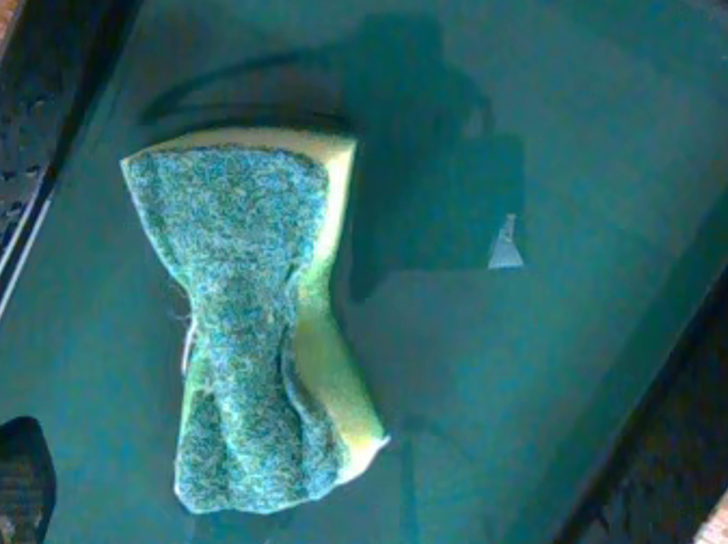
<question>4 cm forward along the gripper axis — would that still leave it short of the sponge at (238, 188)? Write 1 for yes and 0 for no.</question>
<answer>1</answer>
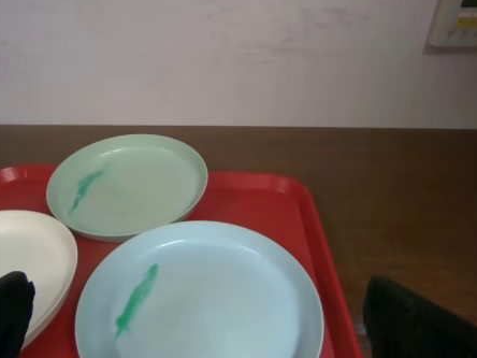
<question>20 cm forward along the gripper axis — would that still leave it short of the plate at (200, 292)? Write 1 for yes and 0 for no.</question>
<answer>0</answer>
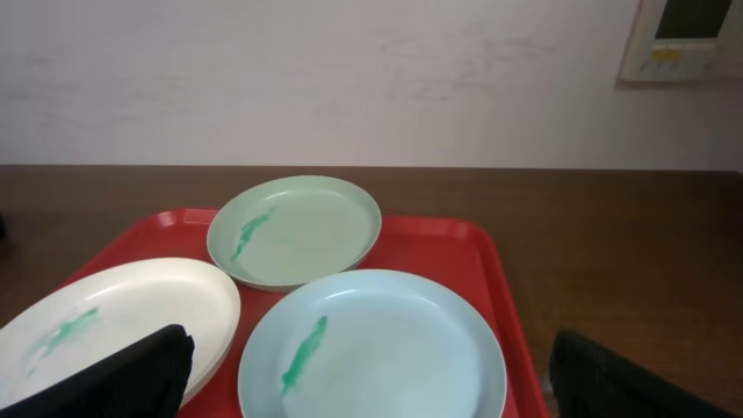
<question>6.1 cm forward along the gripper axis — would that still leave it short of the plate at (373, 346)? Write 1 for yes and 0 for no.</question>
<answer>1</answer>
